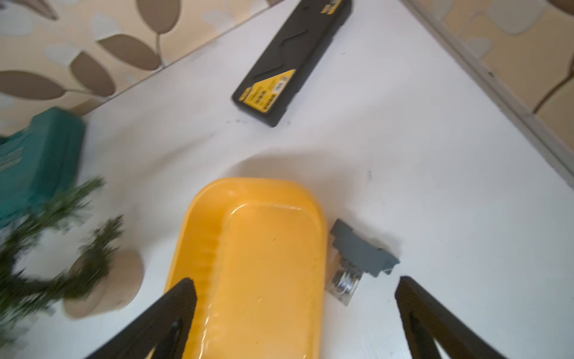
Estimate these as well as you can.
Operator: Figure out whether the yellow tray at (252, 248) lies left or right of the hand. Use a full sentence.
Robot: In this image, the yellow tray at (252, 248) sits on the gripper's left.
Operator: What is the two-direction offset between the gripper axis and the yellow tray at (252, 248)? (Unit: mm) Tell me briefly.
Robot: Move 54 millimetres left and 113 millimetres down.
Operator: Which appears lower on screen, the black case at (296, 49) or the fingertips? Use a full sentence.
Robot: In the picture, the fingertips appear lower than the black case at (296, 49).
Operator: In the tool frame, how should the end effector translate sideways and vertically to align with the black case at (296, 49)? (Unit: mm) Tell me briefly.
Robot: Shift 4 millimetres right and 113 millimetres up.
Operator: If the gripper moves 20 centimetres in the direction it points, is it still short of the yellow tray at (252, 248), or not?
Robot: No
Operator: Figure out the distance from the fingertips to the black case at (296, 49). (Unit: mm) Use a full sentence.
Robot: Distance from the claw tips to the black case at (296, 49) is estimated at 328 millimetres.
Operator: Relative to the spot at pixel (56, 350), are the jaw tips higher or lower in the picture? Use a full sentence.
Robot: In the picture, the jaw tips appear higher than the spot at pixel (56, 350).
